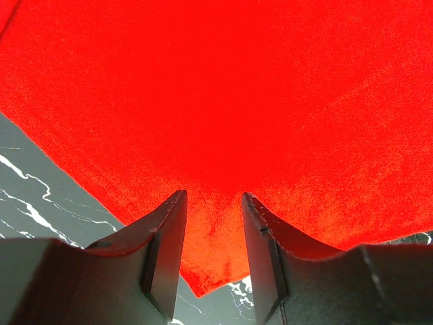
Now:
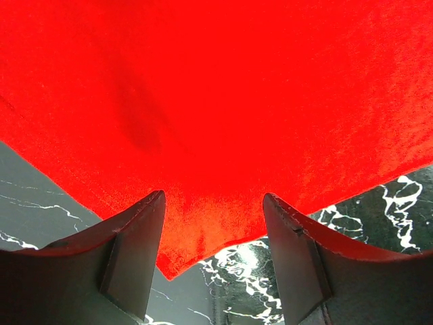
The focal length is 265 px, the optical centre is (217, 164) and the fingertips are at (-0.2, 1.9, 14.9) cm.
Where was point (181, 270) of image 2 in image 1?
[209, 290]
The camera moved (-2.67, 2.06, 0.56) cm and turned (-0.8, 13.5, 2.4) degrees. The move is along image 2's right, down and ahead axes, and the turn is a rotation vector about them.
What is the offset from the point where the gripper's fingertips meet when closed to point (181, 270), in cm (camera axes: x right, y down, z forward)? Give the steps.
Same point in image 1: (209, 290)
Lens distortion: small
Corrected for the turn = (209, 290) rotated by (0.8, -13.5, -2.4) degrees = (151, 291)
Shift in x = 151 - 181 = -30 px
Pixels from centre = 151 - 217 = -66 px
Depth = (focal length × move right - pixels from centre × move ahead) / shift = (265 × (-2.67) - (-66) × 0.56) / (-30) = (-707.55 - (-36.96)) / (-30) = -670.59 / (-30) = 22.4 cm
Right of the camera = (x - centre x) × depth / focal length = (181 - 217) × 22.4 / 265 = -3.0 cm
Down from the camera = (y - centre y) × depth / focal length = (270 - 164) × 22.4 / 265 = 9.0 cm
Offset = (right, down, depth) - fingertips = (-3.0, 9.0, 22.4) - (-0.2, 1.9, 14.9) = (-2.8, 7.1, 7.5) cm
Between the fingers? no
